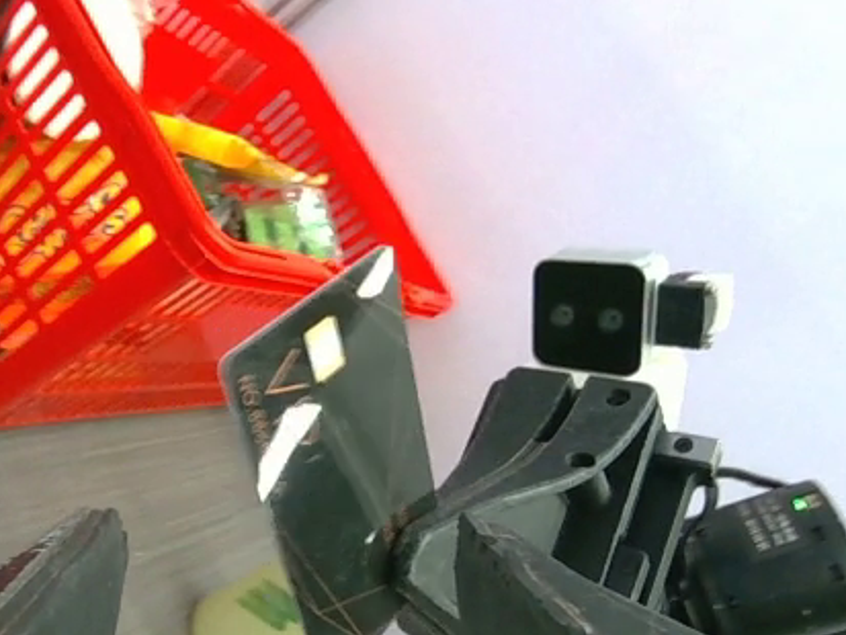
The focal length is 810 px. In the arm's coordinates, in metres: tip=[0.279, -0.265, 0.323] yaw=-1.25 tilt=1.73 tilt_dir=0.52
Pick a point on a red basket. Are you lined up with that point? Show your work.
Red basket: pixel (64, 281)
Going straight down, the gripper lands at: (277, 539)
Error right in the image: about -0.015 m
Error up in the image: about 0.292 m
Image right, in the arm's axes = (cos(yaw), sin(yaw)) = (cos(-1.25), sin(-1.25)) = (0.315, -0.949)
Image up, in the arm's axes = (-sin(yaw), cos(yaw)) = (0.949, 0.315)
Move = error right * image right + error up * image up = -0.015 * (0.315, -0.949) + 0.292 * (0.949, 0.315) = (0.272, 0.106) m
New position = tip + move = (0.279, -0.265) + (0.272, 0.106) = (0.551, -0.159) m
Length of the move = sqrt(0.272^2 + 0.106^2) = 0.292 m
Lined up (within 0.02 m)? 0.292 >= 0.02, so no
